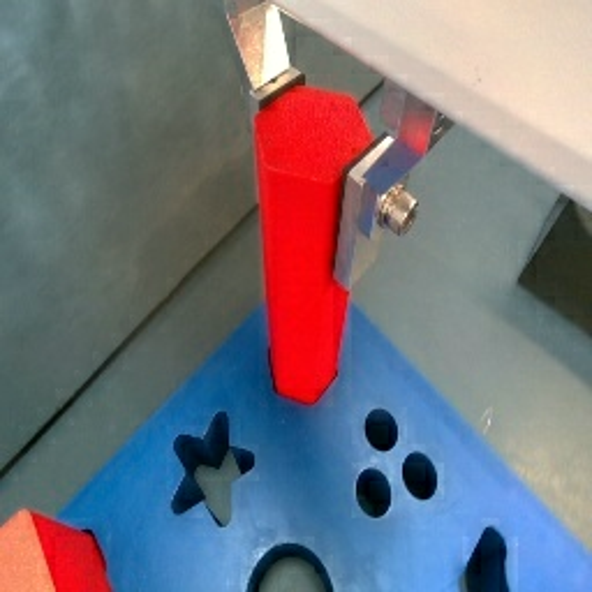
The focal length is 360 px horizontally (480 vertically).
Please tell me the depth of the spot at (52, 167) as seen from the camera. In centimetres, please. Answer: 24.8 centimeters
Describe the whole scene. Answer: A gripper with metal fingers holds a long red piece upright, with its lower end in a hole in a blue board. The board has other cutouts, including a star shape and a group of three round holes, and another red piece is partly visible at the lower left. The surroundings are plain grey surfaces.
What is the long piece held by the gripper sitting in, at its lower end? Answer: A hole in the board
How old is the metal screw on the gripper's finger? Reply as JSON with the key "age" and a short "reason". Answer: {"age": null, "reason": "The photo can't show how old the screw is."}
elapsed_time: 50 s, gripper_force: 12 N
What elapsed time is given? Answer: The elapsed time given is 50 s.
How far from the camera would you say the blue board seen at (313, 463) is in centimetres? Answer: 19.7 centimeters
